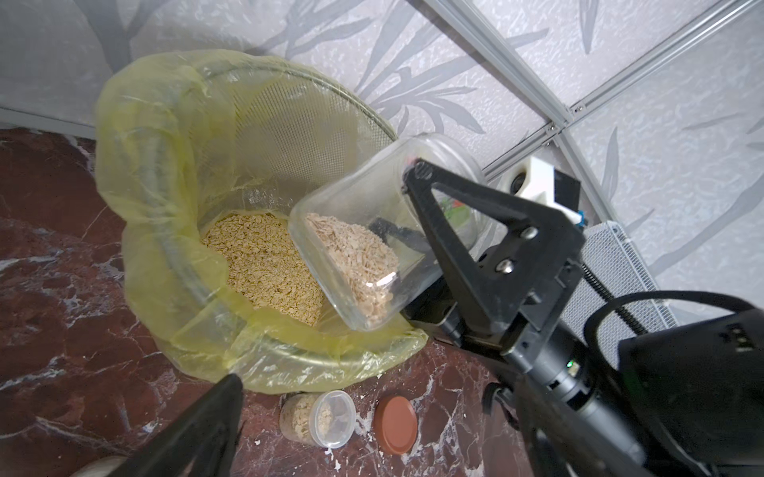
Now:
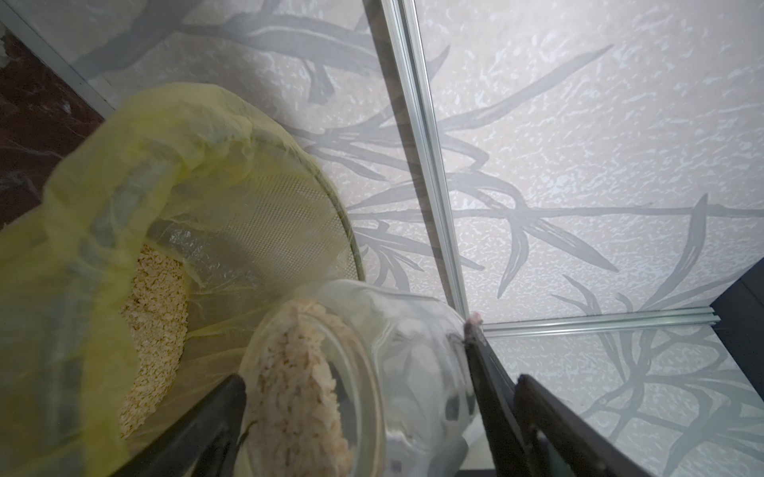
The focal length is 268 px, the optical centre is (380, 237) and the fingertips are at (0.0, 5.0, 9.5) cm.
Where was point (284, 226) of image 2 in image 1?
[306, 138]
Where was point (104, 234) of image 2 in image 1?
[151, 201]
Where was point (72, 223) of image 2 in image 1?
[129, 203]
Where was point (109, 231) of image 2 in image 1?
[152, 198]
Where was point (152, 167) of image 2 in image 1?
[147, 147]
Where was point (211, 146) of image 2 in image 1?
[173, 107]
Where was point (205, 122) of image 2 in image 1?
[150, 91]
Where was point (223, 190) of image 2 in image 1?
[237, 140]
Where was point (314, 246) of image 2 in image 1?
[336, 136]
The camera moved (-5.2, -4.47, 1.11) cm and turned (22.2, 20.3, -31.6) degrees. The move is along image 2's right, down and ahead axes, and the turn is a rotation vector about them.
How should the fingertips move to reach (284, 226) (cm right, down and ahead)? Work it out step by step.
Same point in image 1: (306, 138)
Lens distortion: small, but non-square pixels can throw off triangulation
Depth by eye ≈ 29.7 cm
Right of the camera = (x - centre x) × depth / focal length = (284 - 380) × 29.7 / 268 = -10.6 cm
Down from the camera = (y - centre y) × depth / focal length = (226 - 237) × 29.7 / 268 = -1.2 cm
From the fingertips = (right, down, depth) - fingertips = (-10.6, -1.2, 29.7) - (0.0, 5.0, 9.5) = (-10.6, -6.2, 20.2) cm
Between the fingers? no
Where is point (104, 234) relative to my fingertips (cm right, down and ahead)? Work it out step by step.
Same point in image 1: (151, 201)
Lens distortion: small
Without the rotation = (151, 201) rotated by (-22.2, -20.3, 31.6) degrees = (2, 118)
Disparity in y = 118 - 234 = -116 px
Pixels from centre = 118 - 237 = -119 px
Depth = (focal length × move down - pixels from centre × move ahead) / disparity = (268 × (-4.47) - (-119) × 1.11) / (-116) = (-1197.96 - (-132.09)) / (-116) = -1065.87 / (-116) = 9.2 cm
Right of the camera = (x - centre x) × depth / focal length = (104 - 380) × 9.2 / 268 = -9.5 cm
Down from the camera = (y - centre y) × depth / focal length = (234 - 237) × 9.2 / 268 = -0.1 cm
From the fingertips = (right, down, depth) - fingertips = (-9.5, -0.1, 9.2) - (0.0, 5.0, 9.5) = (-9.5, -5.1, -0.3) cm
Between the fingers? no
